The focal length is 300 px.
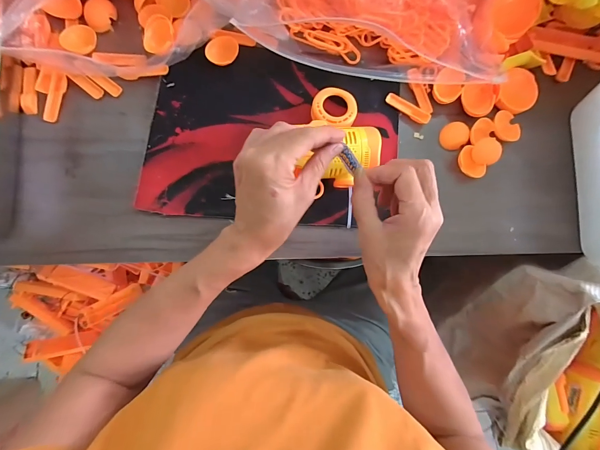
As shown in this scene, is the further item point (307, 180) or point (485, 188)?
point (485, 188)

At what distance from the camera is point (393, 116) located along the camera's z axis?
0.391m

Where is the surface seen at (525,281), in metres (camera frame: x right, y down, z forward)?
(0.279, 0.070, 0.366)

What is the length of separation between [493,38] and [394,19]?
0.400 ft

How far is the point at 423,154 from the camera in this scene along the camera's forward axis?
1.288ft

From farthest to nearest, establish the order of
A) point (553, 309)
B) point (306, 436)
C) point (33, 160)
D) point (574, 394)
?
1. point (574, 394)
2. point (33, 160)
3. point (553, 309)
4. point (306, 436)

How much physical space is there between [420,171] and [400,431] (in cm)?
20.1

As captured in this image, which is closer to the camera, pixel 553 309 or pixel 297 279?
pixel 553 309

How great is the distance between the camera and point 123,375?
263 millimetres

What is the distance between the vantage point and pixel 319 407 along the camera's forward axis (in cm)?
22.6

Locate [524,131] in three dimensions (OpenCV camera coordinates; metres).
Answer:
(0.331, -0.139, 0.435)

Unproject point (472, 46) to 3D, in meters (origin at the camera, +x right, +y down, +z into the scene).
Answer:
(0.216, -0.223, 0.369)

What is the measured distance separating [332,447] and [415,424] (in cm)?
8.4

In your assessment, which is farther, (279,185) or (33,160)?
(33,160)

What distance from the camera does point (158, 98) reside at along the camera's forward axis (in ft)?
1.232

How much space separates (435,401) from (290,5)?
482mm

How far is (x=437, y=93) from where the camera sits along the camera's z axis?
38.7 centimetres

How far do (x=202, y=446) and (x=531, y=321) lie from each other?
14.45 inches

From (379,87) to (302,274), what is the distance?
811mm

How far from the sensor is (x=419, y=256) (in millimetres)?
248

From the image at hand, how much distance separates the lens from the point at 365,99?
1.291 feet

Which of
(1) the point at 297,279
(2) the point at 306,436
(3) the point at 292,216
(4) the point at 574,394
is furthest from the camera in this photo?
(1) the point at 297,279

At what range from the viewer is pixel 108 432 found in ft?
0.666
